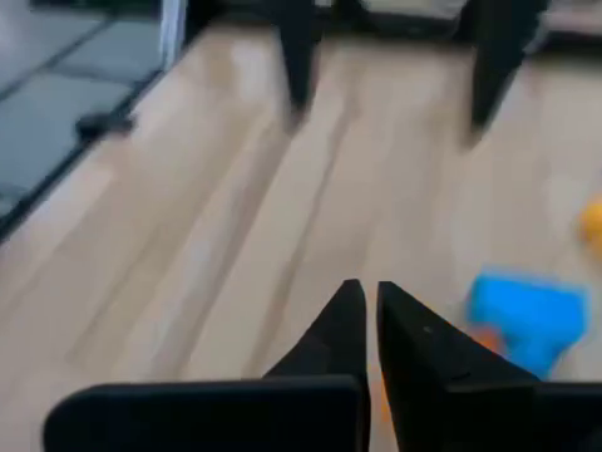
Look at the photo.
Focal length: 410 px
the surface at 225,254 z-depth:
12 inches.
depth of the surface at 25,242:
12 inches.
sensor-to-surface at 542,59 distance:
17 inches.
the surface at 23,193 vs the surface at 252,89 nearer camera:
The surface at 23,193.
